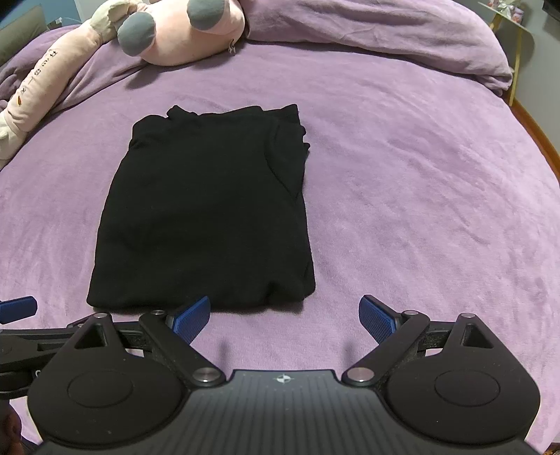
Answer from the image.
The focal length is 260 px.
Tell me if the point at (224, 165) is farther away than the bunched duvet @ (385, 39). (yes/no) No.
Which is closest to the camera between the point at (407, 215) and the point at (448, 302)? The point at (448, 302).
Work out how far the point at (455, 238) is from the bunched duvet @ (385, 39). Around 0.468 m.
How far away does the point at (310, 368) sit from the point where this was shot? Around 0.196 m.
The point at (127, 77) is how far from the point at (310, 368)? Around 0.738 m.
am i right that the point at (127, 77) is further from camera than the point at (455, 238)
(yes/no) Yes.
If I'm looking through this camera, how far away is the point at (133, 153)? Around 0.306 m.
